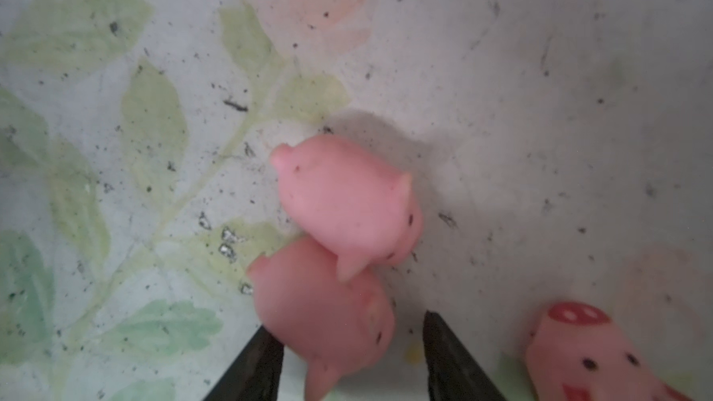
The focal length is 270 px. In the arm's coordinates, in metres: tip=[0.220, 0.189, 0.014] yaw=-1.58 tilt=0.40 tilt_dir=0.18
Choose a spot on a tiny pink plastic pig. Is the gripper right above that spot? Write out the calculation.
Tiny pink plastic pig: at (332, 320)
Going straight down, the gripper lands at: (350, 329)
Offset right in the picture ~ -0.004 m
Offset up in the picture ~ 0.013 m
Picture right, in the arm's axes = (cos(yaw), sin(yaw)) = (cos(-1.58), sin(-1.58)) = (-0.009, -1.000)
Picture up, in the arm's axes = (-sin(yaw), cos(yaw)) = (1.000, -0.009)
Move = offset right * picture right + offset up * picture up = -0.004 * (-0.009, -1.000) + 0.013 * (1.000, -0.009) = (0.013, 0.004) m
Goal = tip + move = (0.220, 0.189) + (0.013, 0.004) = (0.233, 0.193) m
Length of the move = sqrt(0.013**2 + 0.004**2) = 0.014 m
Lined up (within 0.02 m)? 0.014 < 0.02, so yes
